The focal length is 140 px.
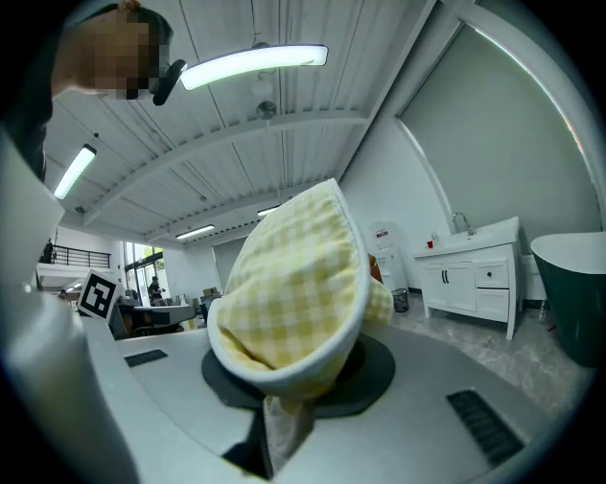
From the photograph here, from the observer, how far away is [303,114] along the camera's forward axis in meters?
1.530

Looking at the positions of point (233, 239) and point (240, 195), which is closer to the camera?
point (240, 195)

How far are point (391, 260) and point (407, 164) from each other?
1.420m

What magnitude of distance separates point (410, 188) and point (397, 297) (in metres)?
1.482

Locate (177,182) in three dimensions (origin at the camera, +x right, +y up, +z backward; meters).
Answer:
(-2.175, 1.030, -1.948)

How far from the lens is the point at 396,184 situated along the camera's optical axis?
1.848 meters

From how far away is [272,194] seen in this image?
3372 mm

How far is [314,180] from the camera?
3477mm

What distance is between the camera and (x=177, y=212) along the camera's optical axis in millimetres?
2751

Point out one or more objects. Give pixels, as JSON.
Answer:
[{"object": "clothing", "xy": [290, 286]}]

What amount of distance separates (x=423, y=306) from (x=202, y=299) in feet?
19.271

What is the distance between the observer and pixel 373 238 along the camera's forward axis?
2.323 m

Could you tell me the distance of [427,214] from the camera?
149.0 centimetres

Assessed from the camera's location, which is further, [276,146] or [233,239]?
[233,239]

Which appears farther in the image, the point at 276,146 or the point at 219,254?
the point at 219,254

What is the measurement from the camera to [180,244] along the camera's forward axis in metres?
4.234

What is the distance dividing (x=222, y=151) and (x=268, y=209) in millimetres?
1891

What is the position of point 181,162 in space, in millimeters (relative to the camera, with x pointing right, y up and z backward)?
(-1804, 1181, -1615)
